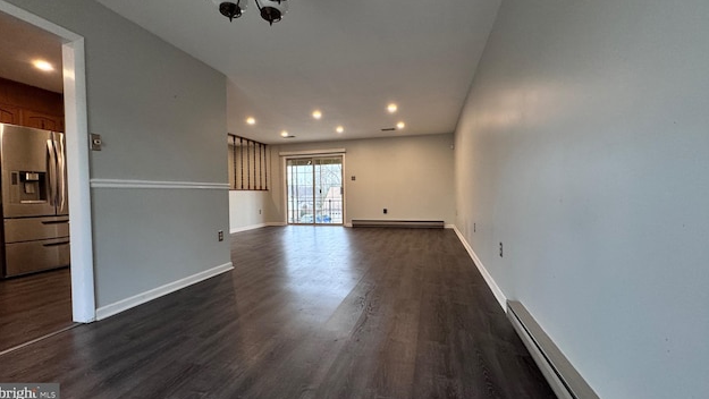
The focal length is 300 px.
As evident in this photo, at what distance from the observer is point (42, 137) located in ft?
11.1

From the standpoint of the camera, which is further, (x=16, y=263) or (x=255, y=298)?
(x=16, y=263)

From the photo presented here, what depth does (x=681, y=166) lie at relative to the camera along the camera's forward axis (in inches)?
25.9

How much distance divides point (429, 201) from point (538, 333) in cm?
575

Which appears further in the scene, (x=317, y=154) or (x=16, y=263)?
(x=317, y=154)

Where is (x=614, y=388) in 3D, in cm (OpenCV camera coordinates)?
(79, 58, 92)

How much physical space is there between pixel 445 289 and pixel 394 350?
1.12m

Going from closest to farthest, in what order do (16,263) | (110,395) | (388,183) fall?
(110,395), (16,263), (388,183)

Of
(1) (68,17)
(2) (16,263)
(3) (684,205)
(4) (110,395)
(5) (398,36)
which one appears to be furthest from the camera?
(2) (16,263)

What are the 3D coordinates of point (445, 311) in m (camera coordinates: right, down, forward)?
(0.63, 0.78, 2.10)

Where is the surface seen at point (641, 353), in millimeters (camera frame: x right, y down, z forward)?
(758, 406, 795)

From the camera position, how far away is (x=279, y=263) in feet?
12.0

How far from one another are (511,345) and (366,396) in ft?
2.91

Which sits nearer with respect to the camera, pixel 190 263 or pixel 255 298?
pixel 255 298

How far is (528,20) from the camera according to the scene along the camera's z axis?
1635mm

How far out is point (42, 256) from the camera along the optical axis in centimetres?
334

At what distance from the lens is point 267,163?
8088mm

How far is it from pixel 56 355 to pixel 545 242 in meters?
2.56

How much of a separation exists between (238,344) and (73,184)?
1.54m

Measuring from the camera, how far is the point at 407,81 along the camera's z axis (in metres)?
3.55

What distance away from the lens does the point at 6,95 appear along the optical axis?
3.32 m

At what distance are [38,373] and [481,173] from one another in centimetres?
339

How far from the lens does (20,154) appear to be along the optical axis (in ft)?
10.5
